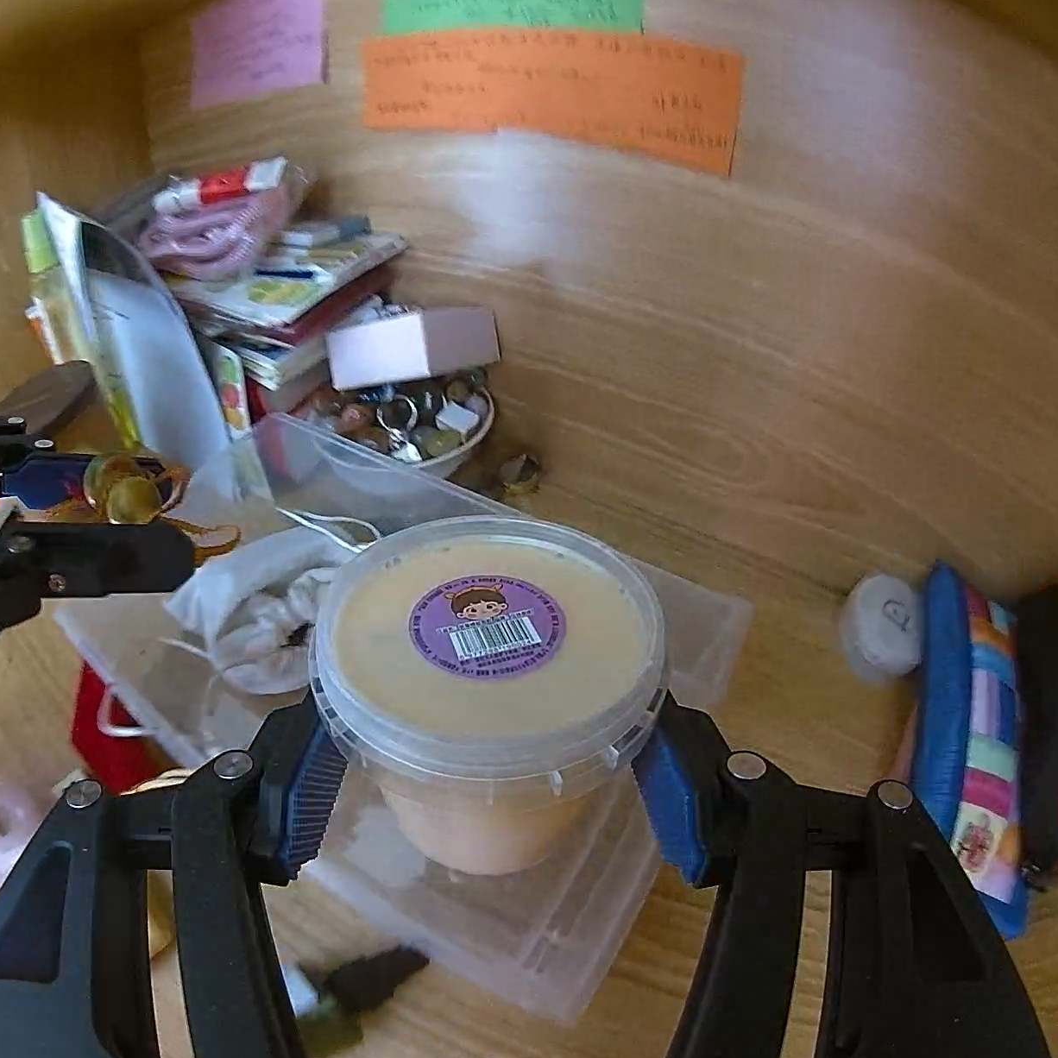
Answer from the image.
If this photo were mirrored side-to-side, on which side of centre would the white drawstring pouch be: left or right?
right
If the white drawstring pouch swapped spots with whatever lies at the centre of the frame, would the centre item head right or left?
left
